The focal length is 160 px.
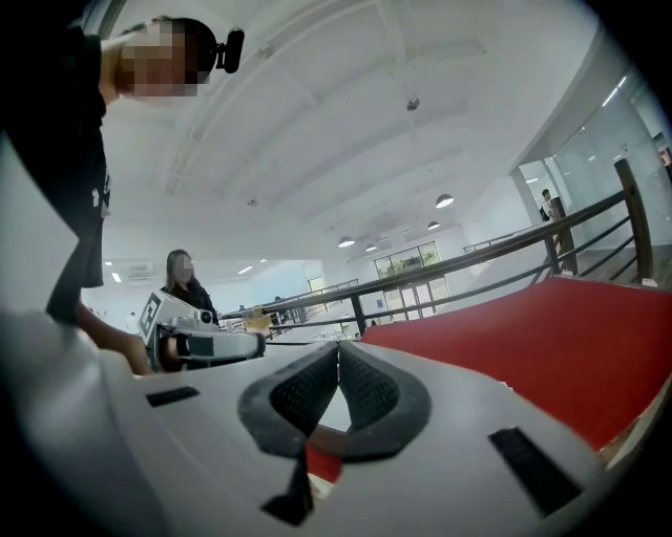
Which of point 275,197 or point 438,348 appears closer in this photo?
point 438,348

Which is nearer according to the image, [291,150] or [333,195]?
[291,150]

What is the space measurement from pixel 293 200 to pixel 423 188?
4489 mm

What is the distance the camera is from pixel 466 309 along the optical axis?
2.322 feet

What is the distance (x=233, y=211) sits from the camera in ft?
12.251

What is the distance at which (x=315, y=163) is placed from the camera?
10.478 feet

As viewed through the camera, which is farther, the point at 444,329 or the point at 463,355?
the point at 444,329

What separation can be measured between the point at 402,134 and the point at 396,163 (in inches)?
36.36

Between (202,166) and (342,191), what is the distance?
360.7 cm

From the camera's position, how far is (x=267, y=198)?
389.9cm

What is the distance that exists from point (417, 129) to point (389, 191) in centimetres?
224.0

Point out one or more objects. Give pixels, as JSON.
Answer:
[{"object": "person", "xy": [184, 281]}]

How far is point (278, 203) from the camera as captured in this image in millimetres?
4294

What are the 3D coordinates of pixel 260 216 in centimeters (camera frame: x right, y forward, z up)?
(-229.3, 443.0, 140.9)

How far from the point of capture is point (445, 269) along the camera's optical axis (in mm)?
866

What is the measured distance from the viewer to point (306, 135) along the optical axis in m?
2.424

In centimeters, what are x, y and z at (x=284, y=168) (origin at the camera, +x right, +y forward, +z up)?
(-114.9, 306.9, 207.7)

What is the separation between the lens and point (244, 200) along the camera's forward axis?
11.940 ft
